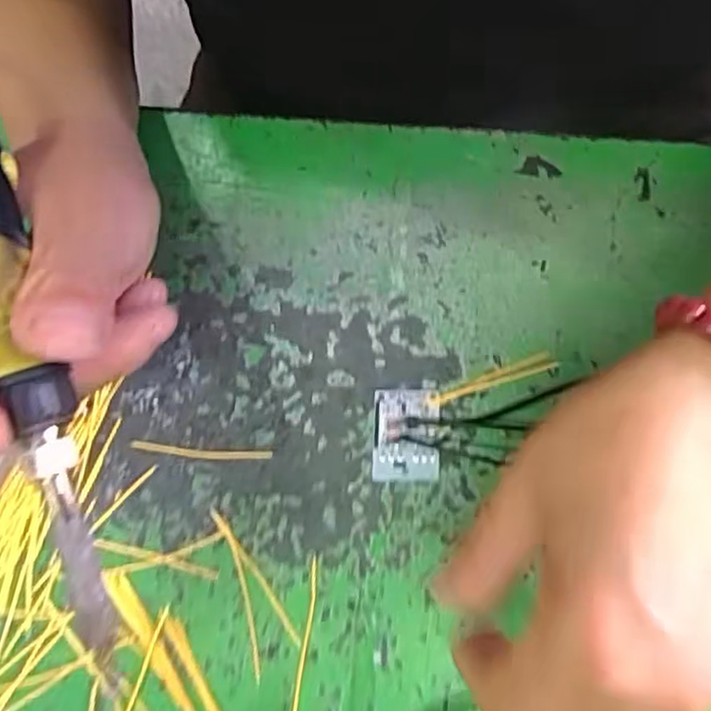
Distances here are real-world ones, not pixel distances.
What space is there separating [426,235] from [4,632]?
207 millimetres

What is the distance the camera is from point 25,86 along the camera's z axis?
237mm

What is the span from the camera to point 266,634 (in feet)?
0.866

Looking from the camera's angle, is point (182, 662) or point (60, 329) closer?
point (60, 329)

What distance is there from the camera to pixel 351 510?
264mm

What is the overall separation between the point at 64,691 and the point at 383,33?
286mm

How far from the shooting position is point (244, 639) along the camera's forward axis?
0.265 meters

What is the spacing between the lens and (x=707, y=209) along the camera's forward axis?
25.8 cm

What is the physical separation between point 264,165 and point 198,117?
1.50 inches

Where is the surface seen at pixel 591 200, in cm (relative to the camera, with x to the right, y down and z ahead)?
(10.2, -6.7, 26.4)

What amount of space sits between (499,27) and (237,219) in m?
0.150

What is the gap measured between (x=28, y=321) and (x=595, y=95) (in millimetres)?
239

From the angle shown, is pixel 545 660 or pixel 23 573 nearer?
pixel 545 660

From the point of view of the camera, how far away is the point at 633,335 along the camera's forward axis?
0.830ft

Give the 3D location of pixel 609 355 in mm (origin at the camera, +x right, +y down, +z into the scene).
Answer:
(102, -2, 255)

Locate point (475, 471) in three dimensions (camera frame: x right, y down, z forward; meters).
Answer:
(0.048, 0.040, 0.259)

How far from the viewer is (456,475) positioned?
25.9cm

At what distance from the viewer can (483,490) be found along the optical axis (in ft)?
0.845

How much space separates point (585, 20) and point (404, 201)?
0.384ft

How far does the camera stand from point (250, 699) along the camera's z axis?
0.262 metres

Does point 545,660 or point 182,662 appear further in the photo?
point 182,662
